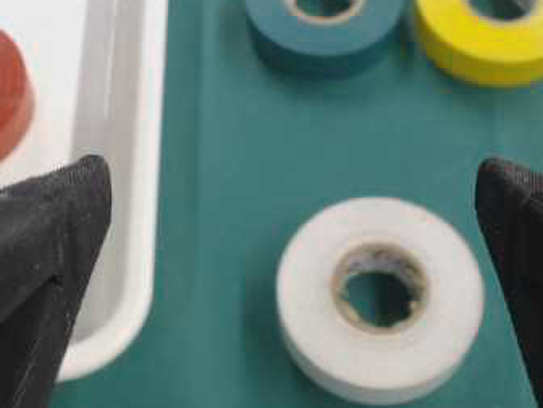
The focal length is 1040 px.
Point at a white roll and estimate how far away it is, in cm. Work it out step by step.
Pixel: (367, 363)
Edge pixels: (380, 198), (380, 403)
Apparent span = 403 - 198 = 205 px
Physical span ~ 8.0 cm
Depth = focal length * physical span / apparent span = 1040 * 8.0 / 205 = 40.6 cm
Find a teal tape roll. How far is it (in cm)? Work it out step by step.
Pixel: (306, 41)
Edge pixels: (246, 6), (401, 6)
Apparent span = 401 - 246 = 155 px
Physical span ~ 6.9 cm
Depth = focal length * physical span / apparent span = 1040 * 6.9 / 155 = 46.3 cm
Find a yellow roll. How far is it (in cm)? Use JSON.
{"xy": [485, 49], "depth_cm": 45.0}
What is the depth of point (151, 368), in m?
0.392
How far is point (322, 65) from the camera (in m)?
0.453
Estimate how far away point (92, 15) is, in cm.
48.1
